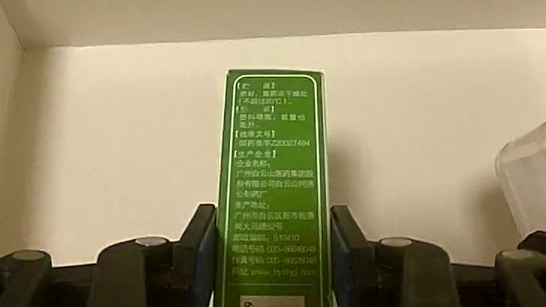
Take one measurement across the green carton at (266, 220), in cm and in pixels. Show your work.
Real span ≈ 2.8 cm
Edges: (217, 220), (327, 220)
Apparent span = 327 − 217 = 110 px
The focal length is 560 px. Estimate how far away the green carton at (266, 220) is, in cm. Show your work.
Depth = focal length × real span / apparent span = 560 × 2.8 / 110 = 14.3 cm
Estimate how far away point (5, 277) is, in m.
0.087
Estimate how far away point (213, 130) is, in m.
0.286
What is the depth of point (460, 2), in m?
0.300
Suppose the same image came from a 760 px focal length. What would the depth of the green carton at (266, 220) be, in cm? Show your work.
Depth = focal length × real span / apparent span = 760 × 2.8 / 110 = 19.3 cm
